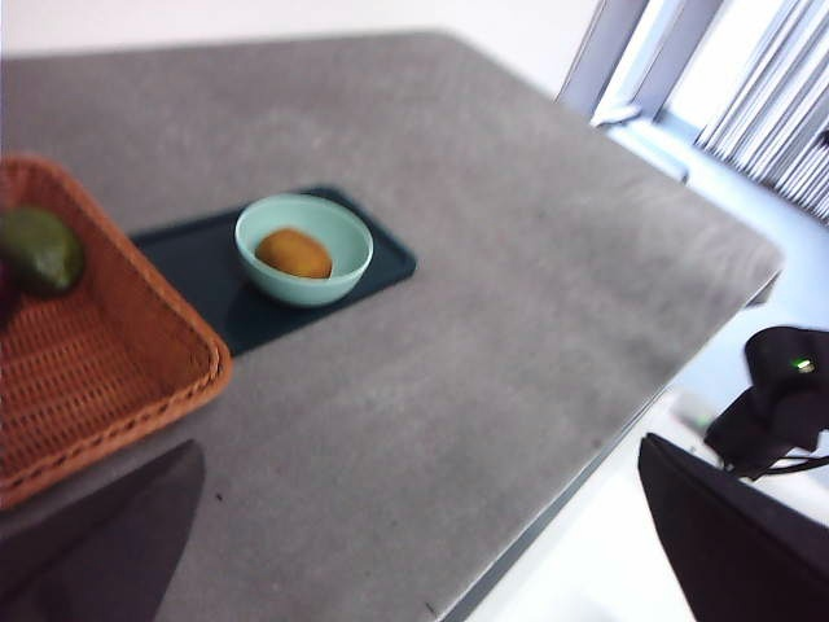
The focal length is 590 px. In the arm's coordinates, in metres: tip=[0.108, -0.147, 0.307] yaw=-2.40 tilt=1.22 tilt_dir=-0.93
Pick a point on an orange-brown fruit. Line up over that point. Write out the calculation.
Orange-brown fruit: at (294, 253)
Going straight down, the gripper lands: below the picture
Gap right in the picture ≈ -0.060 m
Gap up in the picture ≈ 0.357 m
Picture right, in the arm's axes = (cos(yaw), sin(yaw)) = (cos(-2.40), sin(-2.40)) = (-0.737, -0.675)
Picture up, in the arm's axes = (-sin(yaw), cos(yaw)) = (0.675, -0.737)
Move = gap right × picture right + gap up × picture up = -0.060 × (-0.737, -0.675) + 0.357 × (0.675, -0.737) = (0.285, -0.223) m
New position = tip + move = (0.108, -0.147) + (0.285, -0.223) = (0.393, -0.370) m
Distance to move = √(0.285² + (-0.223)²) = 0.362 m
Already lined up (within 0.02 m)? 0.362 ≥ 0.02, so no
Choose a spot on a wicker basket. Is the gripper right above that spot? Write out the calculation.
Wicker basket: at (91, 376)
Going straight down, the gripper lands: below the picture
Gap right in the picture ≈ -0.177 m
Gap up in the picture ≈ 0.217 m
Picture right, in the arm's axes = (cos(yaw), sin(yaw)) = (cos(-2.40), sin(-2.40)) = (-0.737, -0.675)
Picture up, in the arm's axes = (-sin(yaw), cos(yaw)) = (0.675, -0.737)
Move = gap right × picture right + gap up × picture up = -0.177 × (-0.737, -0.675) + 0.217 × (0.675, -0.737) = (0.277, -0.040) m
New position = tip + move = (0.108, -0.147) + (0.277, -0.040) = (0.385, -0.187) m
Distance to move = √(0.277² + (-0.040)²) = 0.280 m
Lined up (within 0.02 m)? 0.280 ≥ 0.02, so no
